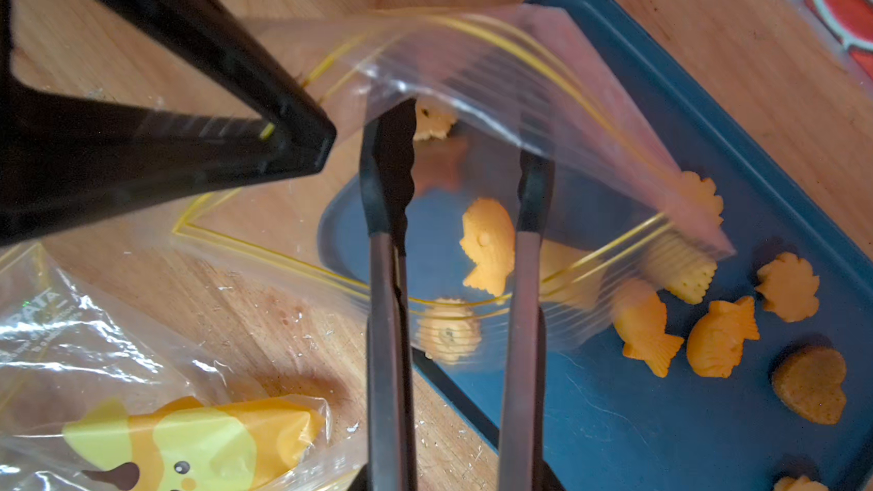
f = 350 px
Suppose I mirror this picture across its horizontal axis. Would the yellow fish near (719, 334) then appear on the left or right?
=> right
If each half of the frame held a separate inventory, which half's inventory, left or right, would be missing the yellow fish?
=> left
